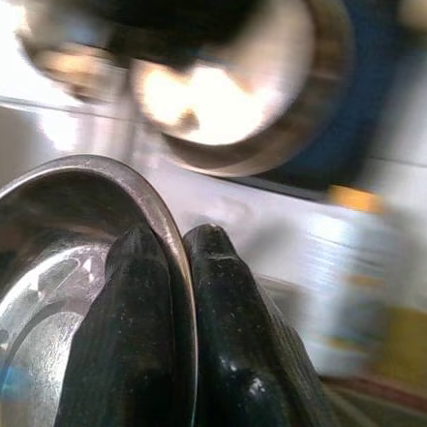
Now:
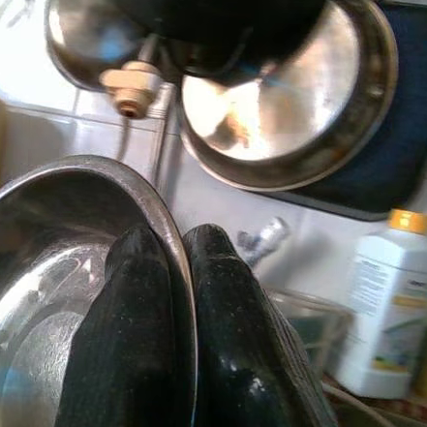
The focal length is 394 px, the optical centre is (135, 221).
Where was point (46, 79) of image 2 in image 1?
[20, 72]
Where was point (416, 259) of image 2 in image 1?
[371, 240]
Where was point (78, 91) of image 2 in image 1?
[51, 83]
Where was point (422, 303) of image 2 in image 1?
[377, 283]
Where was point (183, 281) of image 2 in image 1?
on the gripper
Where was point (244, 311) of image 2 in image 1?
on the gripper
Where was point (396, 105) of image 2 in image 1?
[351, 87]
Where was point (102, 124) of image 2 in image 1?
[73, 114]
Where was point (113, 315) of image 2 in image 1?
on the gripper
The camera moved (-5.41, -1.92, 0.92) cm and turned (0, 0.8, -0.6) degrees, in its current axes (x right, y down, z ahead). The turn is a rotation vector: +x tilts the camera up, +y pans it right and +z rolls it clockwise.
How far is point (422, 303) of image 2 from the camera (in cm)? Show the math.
Same point in image 1: (377, 283)
Lens distortion: small
Without the rotation = (377, 283) rotated by (0, -0.8, 0.6) degrees = (369, 285)
Shift in x = 369 − 422 = -53 px
Pixels from centre = 369 − 135 = 234 px
Depth = (focal length × move right − pixels from centre × move ahead) / shift = (394 × (-5.41) − 234 × 0.92) / (-53) = (-2131.54 − 215.28) / (-53) = -2346.82 / (-53) = 44.3 cm
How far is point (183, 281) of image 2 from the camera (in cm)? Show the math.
Same point in image 1: it moves with the camera, so can't triangulate
Estimated depth ≈ 7.7 cm
